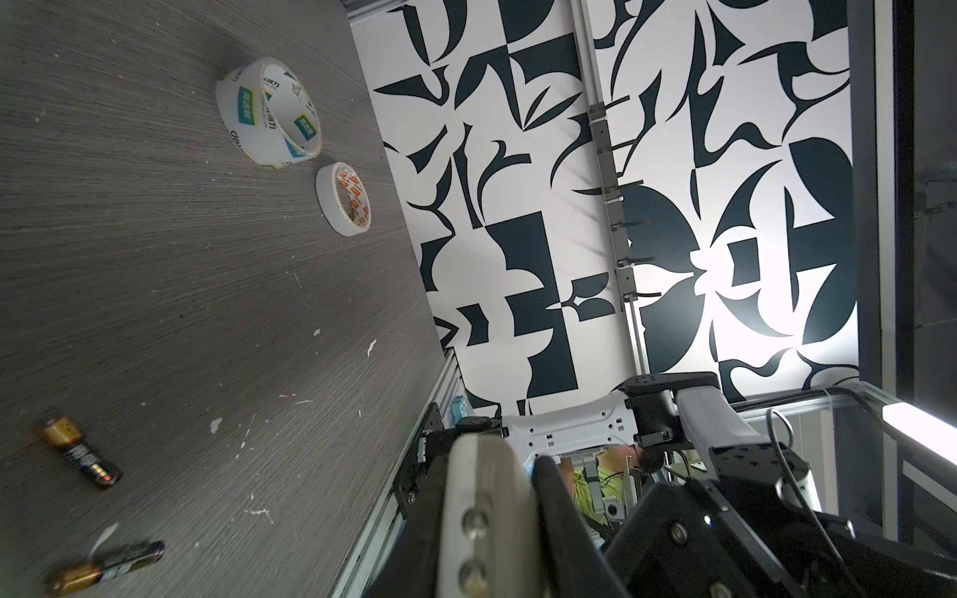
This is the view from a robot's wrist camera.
In comparison to the battery at column 137, row 555, how is the tape roll at column 270, row 121 placed relative to the camera: farther or closer?
Answer:
farther
Check this for me: is the tape roll at column 270, row 121 narrower than 0.05 m?
Answer:
No.
